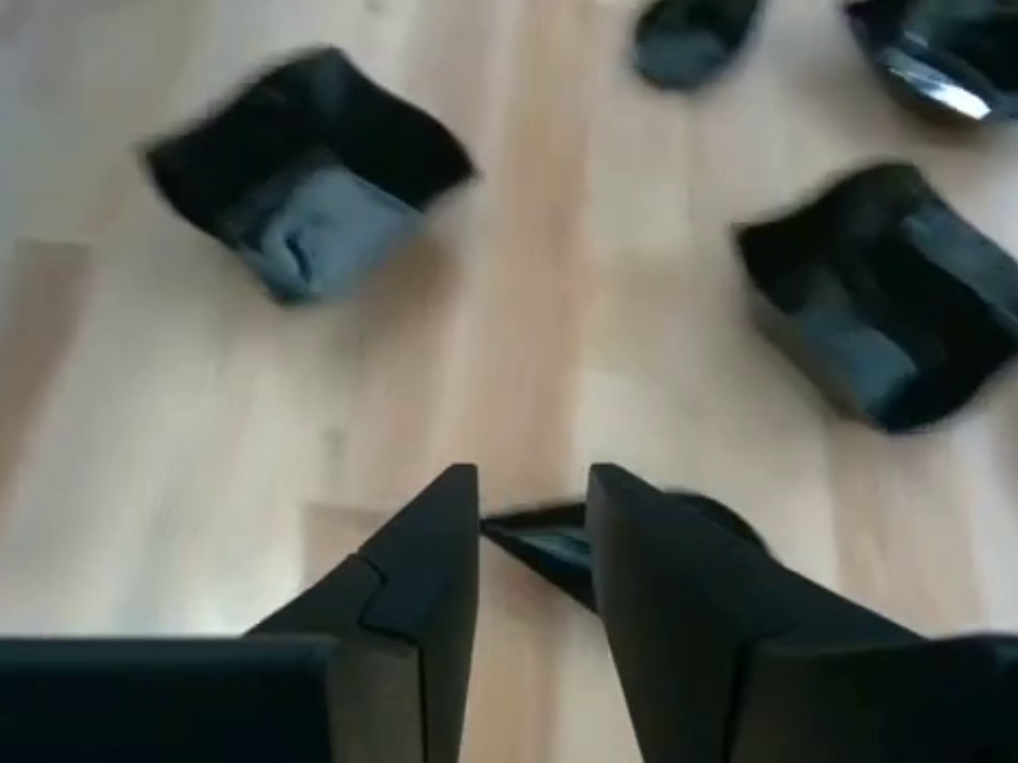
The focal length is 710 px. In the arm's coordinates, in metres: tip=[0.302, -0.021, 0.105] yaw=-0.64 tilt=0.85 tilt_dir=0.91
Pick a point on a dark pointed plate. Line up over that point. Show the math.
Dark pointed plate: pixel (532, 548)
Spot straight below the gripper: (503, 625)
Gap right in the picture ≈ 0.008 m
Gap up in the picture ≈ 0.019 m
Picture right, in the arm's axes = (cos(yaw), sin(yaw)) = (cos(-0.64), sin(-0.64)) = (0.802, -0.597)
Picture up, in the arm's axes = (-sin(yaw), cos(yaw)) = (0.597, 0.802)
Move = gap right × picture right + gap up × picture up = 0.008 × (0.802, -0.597) + 0.019 × (0.597, 0.802) = (0.018, 0.010) m
Goal = tip + move = (0.302, -0.021) + (0.018, 0.010) = (0.320, -0.011) m
Distance to move = √(0.018² + 0.010²) = 0.021 m
Lined up already (within 0.02 m)? 0.021 ≥ 0.02, so no
